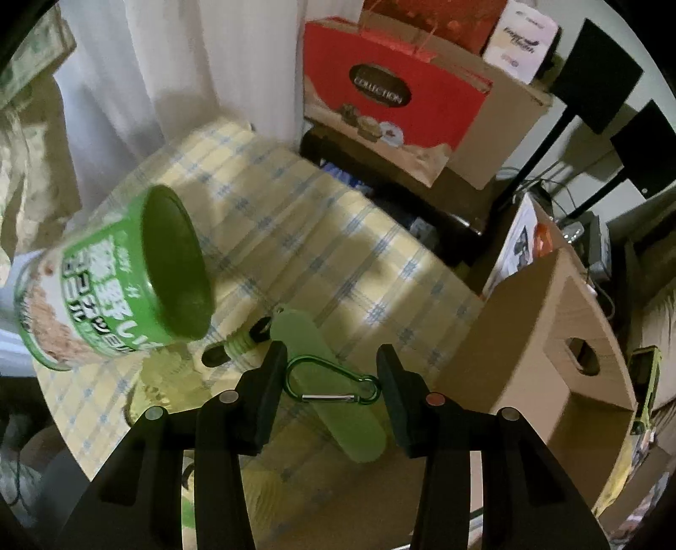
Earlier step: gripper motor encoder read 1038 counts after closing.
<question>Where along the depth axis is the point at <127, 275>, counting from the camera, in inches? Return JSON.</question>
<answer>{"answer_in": 3.6}</answer>
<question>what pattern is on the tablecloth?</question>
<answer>It has a plaid check of blue and white lines on pale yellow.</answer>
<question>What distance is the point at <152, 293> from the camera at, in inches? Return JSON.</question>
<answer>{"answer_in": 3.9}</answer>
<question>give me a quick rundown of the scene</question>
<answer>The gripper is over a cloth-covered table, with a green carabiner between its two black jaws. A green and white container with Japanese text, a few pale green items and an open cardboard box are around it. Behind the table are a red bag or box, white curtains and two dark panels on stands.</answer>
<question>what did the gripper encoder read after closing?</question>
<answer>It read 1038 counts.</answer>
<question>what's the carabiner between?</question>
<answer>the two black gripper jaws</answer>
